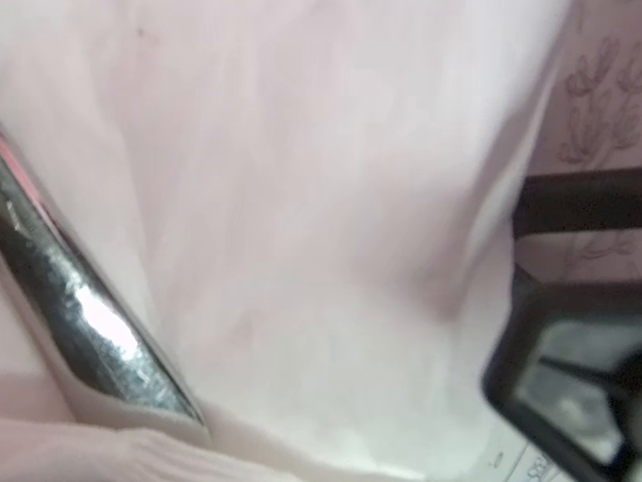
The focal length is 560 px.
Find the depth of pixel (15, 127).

63 millimeters

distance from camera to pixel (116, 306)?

77 millimeters

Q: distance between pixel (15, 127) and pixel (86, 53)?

13 millimeters

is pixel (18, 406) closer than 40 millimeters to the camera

No

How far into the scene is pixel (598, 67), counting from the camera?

136 millimeters

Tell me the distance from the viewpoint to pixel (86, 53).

63 millimeters

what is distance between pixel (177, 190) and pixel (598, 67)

101 millimeters

